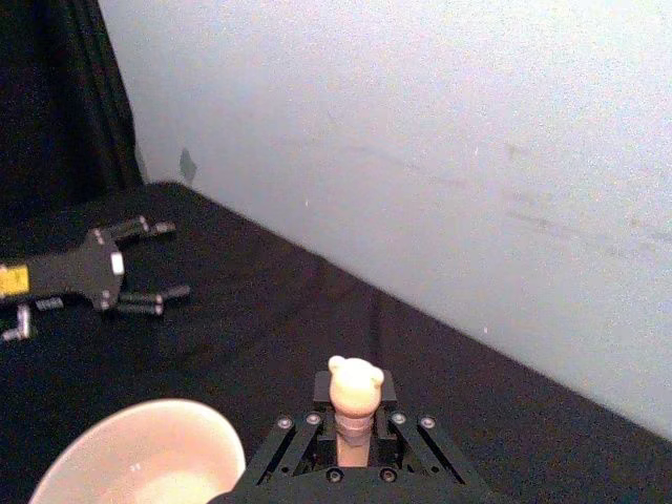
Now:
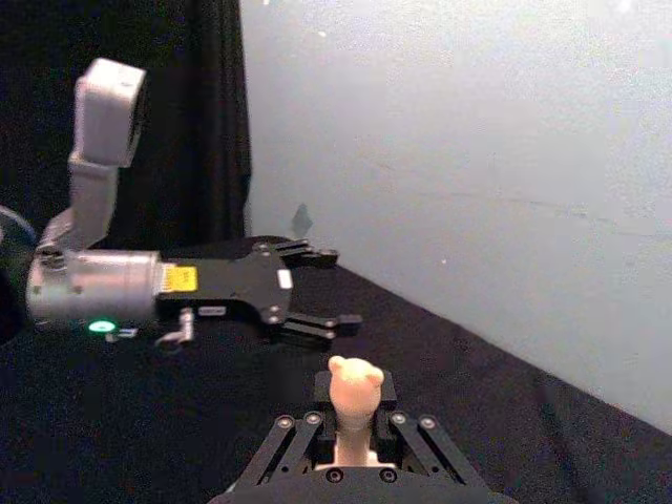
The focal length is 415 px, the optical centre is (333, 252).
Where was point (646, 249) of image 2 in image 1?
[442, 190]
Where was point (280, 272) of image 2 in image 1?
[113, 257]
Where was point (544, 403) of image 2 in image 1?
[376, 321]
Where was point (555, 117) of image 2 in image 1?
[369, 70]
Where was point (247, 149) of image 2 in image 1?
[122, 90]
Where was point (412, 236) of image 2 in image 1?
[278, 179]
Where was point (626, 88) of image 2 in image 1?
[416, 47]
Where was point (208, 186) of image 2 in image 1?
[88, 134]
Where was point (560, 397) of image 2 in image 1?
[390, 313]
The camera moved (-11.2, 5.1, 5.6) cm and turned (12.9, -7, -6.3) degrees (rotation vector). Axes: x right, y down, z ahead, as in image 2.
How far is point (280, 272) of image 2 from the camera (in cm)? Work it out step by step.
In image 1: (113, 257)
Lens distortion: small
With the camera's turn undone = (113, 257) rotated by (-12.9, 7, 6.3) degrees = (166, 328)
Disparity in x = 166 - 280 = -114 px
Pixels from centre = 166 - 333 = -167 px
Depth = (focal length * move right - pixels from centre * move ahead) / disparity = (415 * (-11.2) - (-167) * 5.6) / (-114) = (-4648 - (-935.2)) / (-114) = -3712.8 / (-114) = 32.6 cm
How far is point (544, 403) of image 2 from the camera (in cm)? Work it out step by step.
In image 1: (376, 321)
Lens distortion: small
With the camera's turn undone = (376, 321) rotated by (-12.9, 7, 6.3) degrees = (419, 433)
Disparity in x = 419 - 544 = -125 px
Pixels from centre = 419 - 333 = 86 px
Depth = (focal length * move right - pixels from centre * move ahead) / disparity = (415 * (-11.2) - 86 * 5.6) / (-125) = (-4648 - 481.6) / (-125) = -5129.6 / (-125) = 41.0 cm
